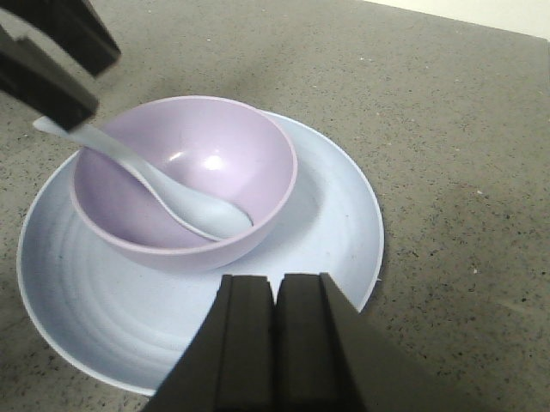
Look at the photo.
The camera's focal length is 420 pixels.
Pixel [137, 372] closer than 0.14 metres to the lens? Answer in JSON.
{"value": false}
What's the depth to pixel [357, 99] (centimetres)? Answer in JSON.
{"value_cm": 40.8}
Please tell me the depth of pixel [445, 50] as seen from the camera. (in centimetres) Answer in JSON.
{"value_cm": 47.9}
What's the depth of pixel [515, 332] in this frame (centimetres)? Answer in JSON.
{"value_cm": 25.6}
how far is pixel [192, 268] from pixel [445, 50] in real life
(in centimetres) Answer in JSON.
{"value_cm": 39.7}
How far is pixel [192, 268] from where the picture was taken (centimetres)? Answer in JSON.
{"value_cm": 22.8}
